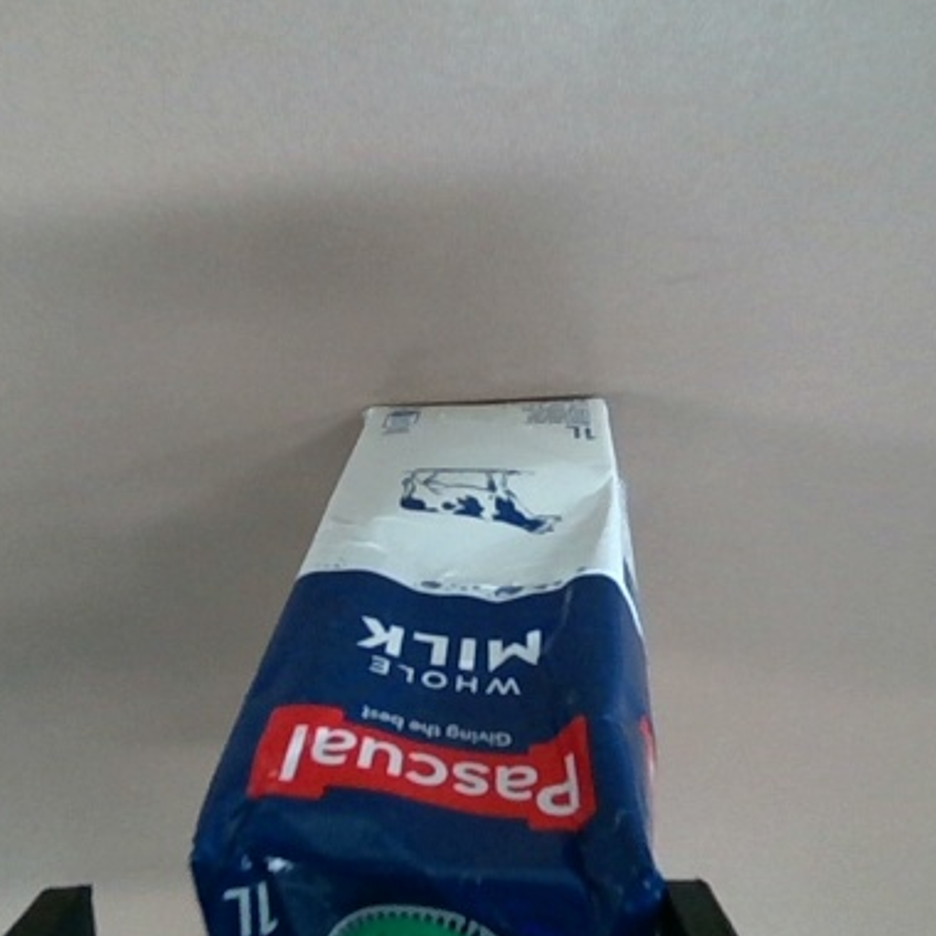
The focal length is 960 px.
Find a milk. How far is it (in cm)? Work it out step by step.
Pixel: (461, 742)
Edge pixels: (217, 768), (651, 768)
Span in pixels = 651 - 217 = 434 px
Physical span ≈ 6.5 cm
Depth = focal length × physical span / span in pixels = 960 × 6.5 / 434 = 14.4 cm
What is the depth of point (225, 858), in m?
0.13
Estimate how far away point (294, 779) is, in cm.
13.6
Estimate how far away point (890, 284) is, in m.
0.28
